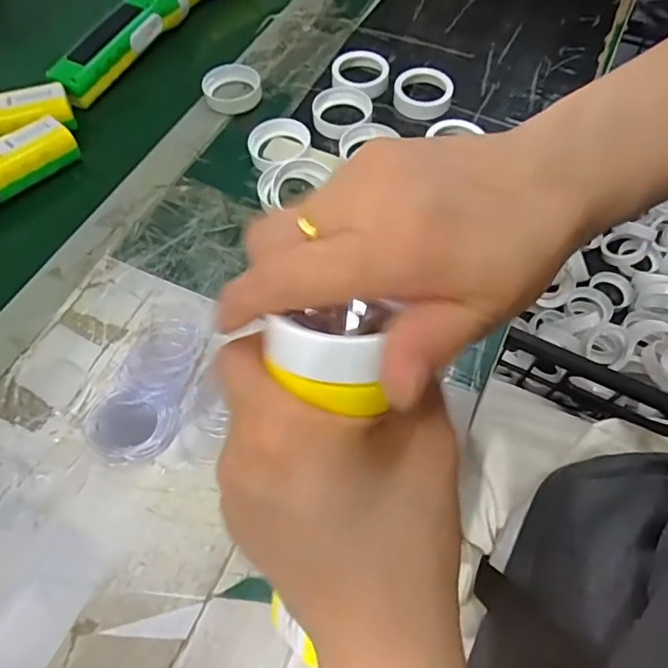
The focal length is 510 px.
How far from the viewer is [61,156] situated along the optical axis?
438 millimetres

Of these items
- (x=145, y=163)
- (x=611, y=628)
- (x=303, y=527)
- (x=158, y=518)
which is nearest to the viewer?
(x=303, y=527)

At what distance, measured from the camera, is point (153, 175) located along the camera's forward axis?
0.442 meters

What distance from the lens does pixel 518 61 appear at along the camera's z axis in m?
0.505

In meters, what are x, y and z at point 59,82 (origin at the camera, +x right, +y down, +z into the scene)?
(-0.252, -0.230, 0.471)

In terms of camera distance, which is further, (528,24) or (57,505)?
(528,24)

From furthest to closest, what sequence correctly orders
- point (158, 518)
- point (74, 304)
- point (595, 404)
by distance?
point (595, 404)
point (74, 304)
point (158, 518)

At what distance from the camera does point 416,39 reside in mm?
524

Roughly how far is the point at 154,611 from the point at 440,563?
0.689 ft

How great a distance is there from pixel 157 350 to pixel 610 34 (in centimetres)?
53.6

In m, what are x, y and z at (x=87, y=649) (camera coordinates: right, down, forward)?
(-0.134, 0.171, 0.279)

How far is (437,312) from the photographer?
0.517ft

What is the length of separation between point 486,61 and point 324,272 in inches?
17.75

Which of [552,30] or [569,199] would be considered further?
[552,30]

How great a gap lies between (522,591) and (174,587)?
21.5cm

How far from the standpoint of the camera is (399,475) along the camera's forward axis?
15.8 centimetres

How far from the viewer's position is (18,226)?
0.443 metres

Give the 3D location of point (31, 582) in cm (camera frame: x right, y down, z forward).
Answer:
(-17.3, 14.3, 29.5)

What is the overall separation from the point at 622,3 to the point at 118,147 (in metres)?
0.553

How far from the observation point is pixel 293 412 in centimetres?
16.4

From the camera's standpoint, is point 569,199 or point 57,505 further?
point 57,505

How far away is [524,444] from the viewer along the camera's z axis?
0.431m

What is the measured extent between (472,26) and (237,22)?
278mm
